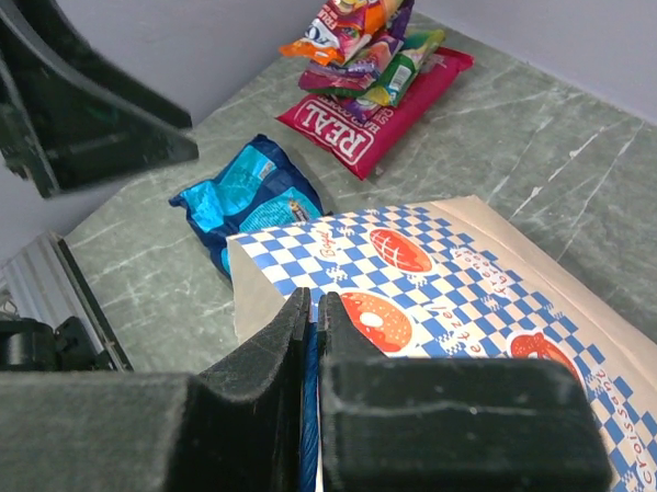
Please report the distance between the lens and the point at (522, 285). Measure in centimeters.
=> 29.4 centimeters
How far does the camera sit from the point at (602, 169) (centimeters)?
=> 52.3 centimeters
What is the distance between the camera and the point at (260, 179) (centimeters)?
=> 61.6 centimeters
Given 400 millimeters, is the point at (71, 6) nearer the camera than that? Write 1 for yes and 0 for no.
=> 0
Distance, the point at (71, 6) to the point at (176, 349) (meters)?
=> 0.472 meters
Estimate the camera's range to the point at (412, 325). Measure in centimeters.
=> 23.2 centimeters
